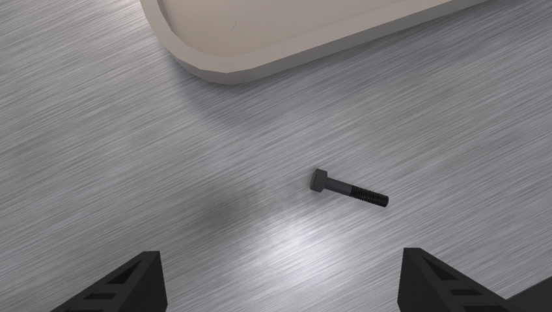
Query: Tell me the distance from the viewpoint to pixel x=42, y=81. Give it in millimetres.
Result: I'd say 168 millimetres.
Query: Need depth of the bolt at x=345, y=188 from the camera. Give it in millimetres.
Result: Close to 167 millimetres.
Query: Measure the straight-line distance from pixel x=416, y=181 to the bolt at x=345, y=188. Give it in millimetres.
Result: About 38 millimetres, straight-line.
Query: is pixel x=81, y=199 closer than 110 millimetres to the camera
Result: No
